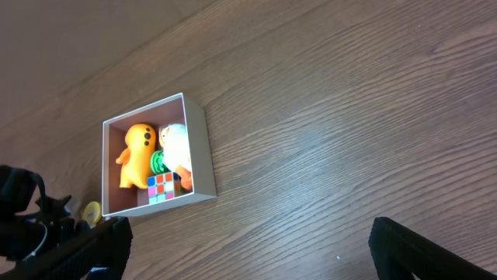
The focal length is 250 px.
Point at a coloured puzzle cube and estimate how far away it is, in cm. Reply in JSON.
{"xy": [165, 183], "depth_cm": 47.0}
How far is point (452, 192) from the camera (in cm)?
37.2
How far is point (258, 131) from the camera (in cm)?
50.0
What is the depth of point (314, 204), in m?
0.431
